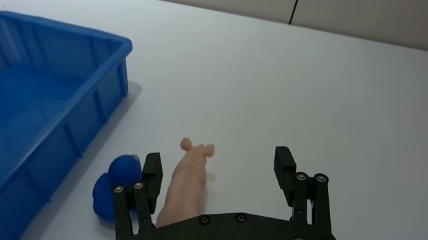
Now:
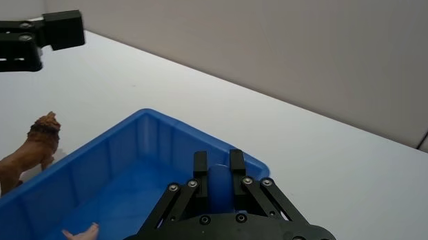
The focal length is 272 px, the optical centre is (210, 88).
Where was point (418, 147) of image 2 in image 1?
[289, 22]
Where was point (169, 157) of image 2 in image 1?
[44, 60]
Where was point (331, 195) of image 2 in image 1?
[209, 67]
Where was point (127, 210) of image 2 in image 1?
[0, 110]
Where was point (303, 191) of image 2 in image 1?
[184, 68]
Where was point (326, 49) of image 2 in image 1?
out of view
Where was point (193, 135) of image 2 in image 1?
[54, 27]
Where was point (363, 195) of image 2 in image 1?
[237, 62]
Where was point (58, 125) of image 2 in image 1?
out of view
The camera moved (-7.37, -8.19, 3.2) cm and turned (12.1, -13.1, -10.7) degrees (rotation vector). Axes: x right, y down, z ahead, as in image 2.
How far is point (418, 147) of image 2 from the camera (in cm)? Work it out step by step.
In image 1: (289, 22)
Lens distortion: small
With the camera's turn undone = (289, 22) rotated by (-12.1, 13.1, 10.7) degrees = (366, 100)
Shift in x = 366 - 418 = -52 px
Pixels from centre = 366 - 210 = 156 px
Depth = (focal length * move right - pixels from centre * move ahead) / shift = (272 * (-7.37) - 156 * 3.2) / (-52) = (-2004.64 - 499.2) / (-52) = -2503.84 / (-52) = 48.2 cm
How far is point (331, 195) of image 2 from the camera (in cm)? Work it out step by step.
In image 1: (209, 67)
Lens distortion: small
With the camera's turn undone = (209, 67) rotated by (-12.1, 13.1, 10.7) degrees = (271, 131)
Shift in y = 131 - 195 = -64 px
Pixels from centre = 131 - 88 = 43 px
Depth = (focal length * move down - pixels from centre * move ahead) / shift = (272 * (-8.19) - 43 * 3.2) / (-64) = (-2227.68 - 137.6) / (-64) = -2365.28 / (-64) = 37.0 cm
